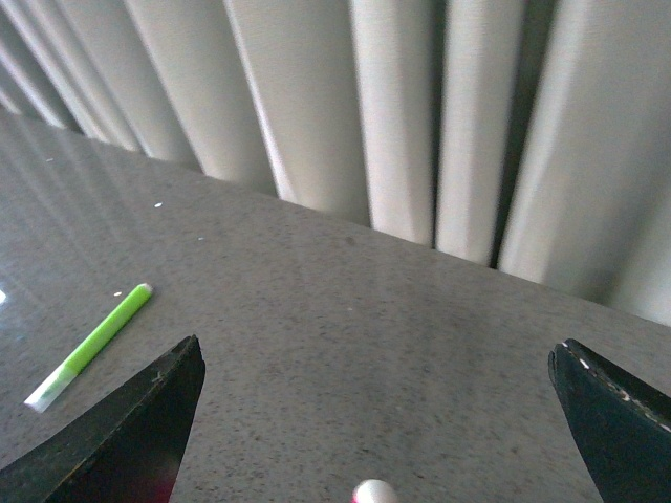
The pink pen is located 19.8 cm from the end effector's fingertips.
